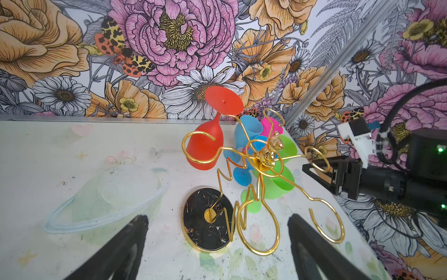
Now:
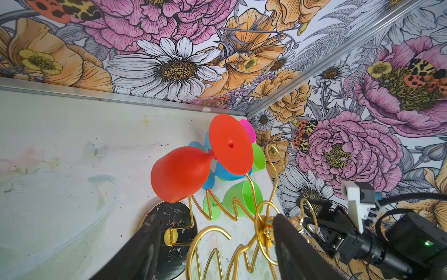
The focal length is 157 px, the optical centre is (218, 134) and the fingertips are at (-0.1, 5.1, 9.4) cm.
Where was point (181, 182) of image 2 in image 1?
[201, 143]
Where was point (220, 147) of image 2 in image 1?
[216, 104]
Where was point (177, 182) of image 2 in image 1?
[199, 145]
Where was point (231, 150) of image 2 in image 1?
[224, 105]
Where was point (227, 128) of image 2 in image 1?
[221, 93]
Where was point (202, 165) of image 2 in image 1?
[213, 128]
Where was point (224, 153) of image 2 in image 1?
[220, 107]
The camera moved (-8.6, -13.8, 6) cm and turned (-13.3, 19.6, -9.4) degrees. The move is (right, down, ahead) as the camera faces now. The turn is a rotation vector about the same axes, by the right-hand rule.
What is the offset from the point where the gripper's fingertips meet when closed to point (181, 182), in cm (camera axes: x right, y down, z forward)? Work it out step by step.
Same point in image 1: (201, 143)
Lens distortion: small
Without the rotation = (201, 143) rotated by (13.3, -19.6, 9.4) degrees = (143, 97)
Parallax in y = 97 - 182 = -85 px
Pixels from centre = 97 - 134 = -37 px
Depth = (focal length · move down - pixels from centre · move ahead) / parallax = (157 · (-13.8) - (-37) · 6) / (-85) = (-2166.6 - (-222)) / (-85) = -1944.6 / (-85) = 22.9 cm
Right of the camera ≈ -5.3 cm
Down from the camera ≈ 6.4 cm
From the fingertips = (right, down, depth) - fingertips = (-5.3, 6.4, 22.9) - (-0.1, 5.1, 9.4) = (-5.2, 1.3, 13.5) cm
If I closed now, would that point be between the fingertips? no
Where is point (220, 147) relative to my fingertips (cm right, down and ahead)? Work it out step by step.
Same point in image 1: (216, 104)
Lens distortion: small
Without the rotation = (216, 104) rotated by (13.3, -19.6, 9.4) degrees = (167, 55)
Parallax in y = 55 - 147 = -92 px
Pixels from centre = 55 - 134 = -79 px
Depth = (focal length · move down - pixels from centre · move ahead) / parallax = (157 · (-13.8) - (-79) · 6) / (-92) = (-2166.6 - (-474)) / (-92) = -1692.6 / (-92) = 18.4 cm
Right of the camera ≈ 0.2 cm
Down from the camera ≈ 1.3 cm
From the fingertips = (right, down, depth) - fingertips = (0.2, 1.3, 18.4) - (-0.1, 5.1, 9.4) = (0.3, -3.8, 9.0) cm
If I closed now, would that point be between the fingertips? no
